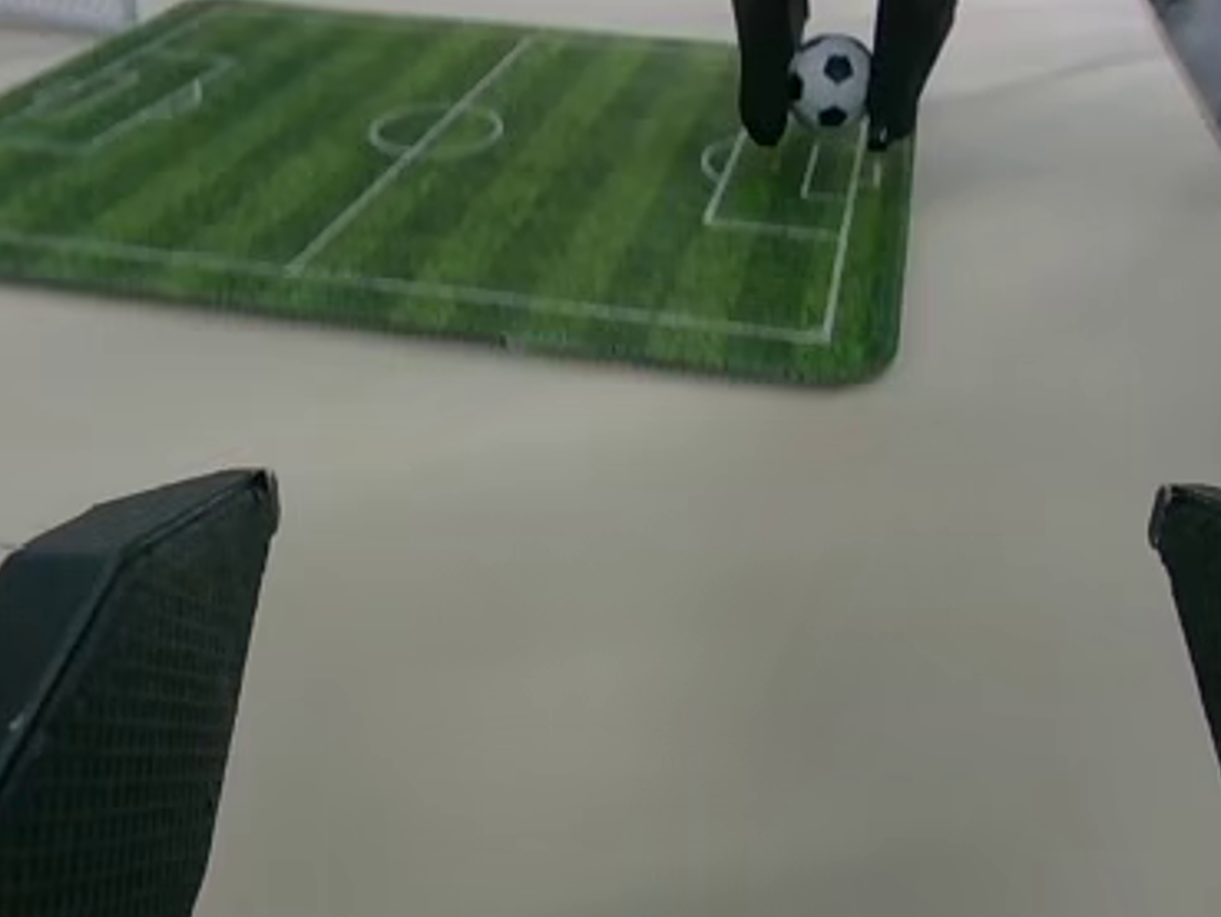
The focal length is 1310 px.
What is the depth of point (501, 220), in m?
0.279
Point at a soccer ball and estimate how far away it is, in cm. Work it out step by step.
Location: (832, 71)
Edge pixels: (828, 34), (828, 127)
Size in pixels = 127 − 34 = 93 px
True size ≈ 2.2 cm
Depth = focal length × true size ÷ size in pixels = 1310 × 2.2 ÷ 93 = 31.0 cm
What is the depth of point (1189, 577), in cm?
9.8
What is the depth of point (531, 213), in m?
0.283
